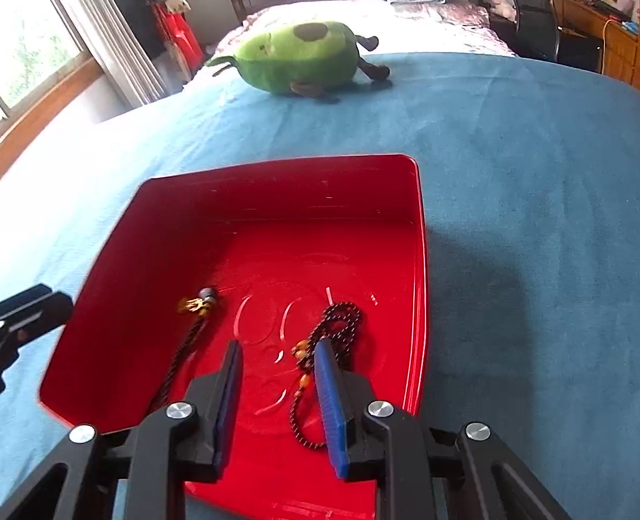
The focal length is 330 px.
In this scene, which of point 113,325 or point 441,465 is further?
point 113,325

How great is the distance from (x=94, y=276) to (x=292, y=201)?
0.18 m

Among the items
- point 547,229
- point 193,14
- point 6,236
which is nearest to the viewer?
point 547,229

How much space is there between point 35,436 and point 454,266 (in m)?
0.43

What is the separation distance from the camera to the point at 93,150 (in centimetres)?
55.2

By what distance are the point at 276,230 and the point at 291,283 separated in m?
0.06

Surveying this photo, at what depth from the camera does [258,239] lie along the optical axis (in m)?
0.29

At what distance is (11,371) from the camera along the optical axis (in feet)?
0.83

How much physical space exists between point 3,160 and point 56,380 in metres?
1.49

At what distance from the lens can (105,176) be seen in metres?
0.45

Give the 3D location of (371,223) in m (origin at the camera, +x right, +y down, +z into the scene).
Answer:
(0.043, -0.030, 0.269)

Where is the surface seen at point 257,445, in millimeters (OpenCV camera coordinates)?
(-38, 122, 186)

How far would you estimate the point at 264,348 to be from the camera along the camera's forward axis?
0.746 feet

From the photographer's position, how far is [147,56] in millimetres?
1565

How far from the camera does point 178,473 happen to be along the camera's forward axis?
56 millimetres

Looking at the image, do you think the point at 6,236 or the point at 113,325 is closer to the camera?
the point at 113,325

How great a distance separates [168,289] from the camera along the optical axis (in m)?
0.28

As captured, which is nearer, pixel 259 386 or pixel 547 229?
pixel 259 386

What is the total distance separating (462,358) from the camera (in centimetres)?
19.5

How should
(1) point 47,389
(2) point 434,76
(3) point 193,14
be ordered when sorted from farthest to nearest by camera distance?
1. (3) point 193,14
2. (2) point 434,76
3. (1) point 47,389

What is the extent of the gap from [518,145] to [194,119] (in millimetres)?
473

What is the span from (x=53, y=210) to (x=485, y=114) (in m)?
0.70

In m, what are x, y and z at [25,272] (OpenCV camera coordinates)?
(-0.459, 0.019, 0.358)
